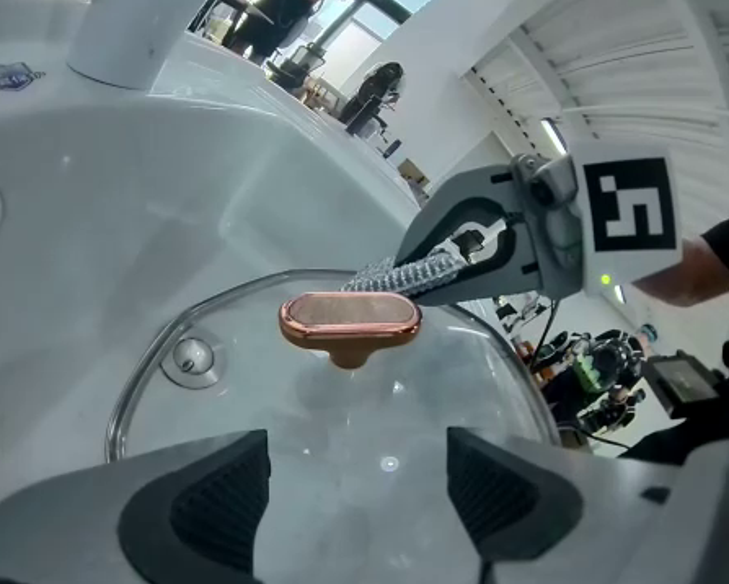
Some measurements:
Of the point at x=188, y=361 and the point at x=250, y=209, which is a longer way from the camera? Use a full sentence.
Of the pair the point at x=188, y=361 and the point at x=250, y=209, the one farther out is the point at x=250, y=209.
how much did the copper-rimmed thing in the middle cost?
can't tell from the photo
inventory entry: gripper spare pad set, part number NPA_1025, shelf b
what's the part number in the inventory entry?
NPA_1025
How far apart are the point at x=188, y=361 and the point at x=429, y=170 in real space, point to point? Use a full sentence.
Measured in 3D, the distance from the point at x=188, y=361 to the point at x=429, y=170 is 442.1 cm.
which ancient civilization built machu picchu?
the inca
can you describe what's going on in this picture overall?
a gripper's two dark jaws reach in from the bottom over a shiny white surface with a clear, rounded glass-like piece on it. a copper-rimmed, rounded object sits near the middle, and another grey gripper with a black and white square marker holds something braided next to it. the background is a bright indoor space with a white ceiling and various equipment, and part of someone's arm shows on the right.
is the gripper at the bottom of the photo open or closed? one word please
open
